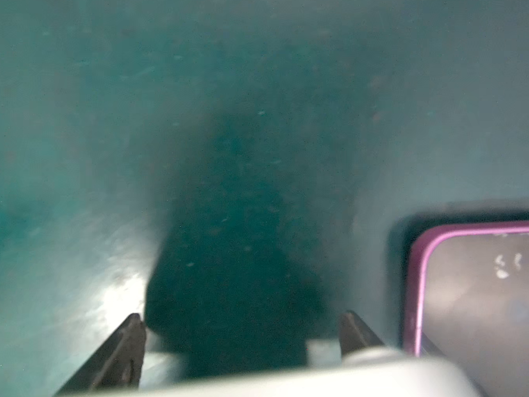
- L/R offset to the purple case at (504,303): right by 11 centimeters
